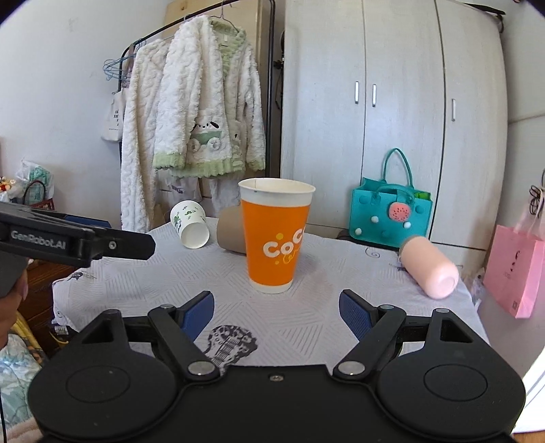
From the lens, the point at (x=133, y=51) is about 956 millimetres away.
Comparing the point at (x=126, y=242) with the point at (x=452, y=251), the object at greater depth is the point at (x=452, y=251).
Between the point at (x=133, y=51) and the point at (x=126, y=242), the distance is 1487 millimetres.
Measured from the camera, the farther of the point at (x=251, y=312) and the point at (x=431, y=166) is the point at (x=431, y=166).
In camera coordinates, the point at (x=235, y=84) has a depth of 856 millimetres.
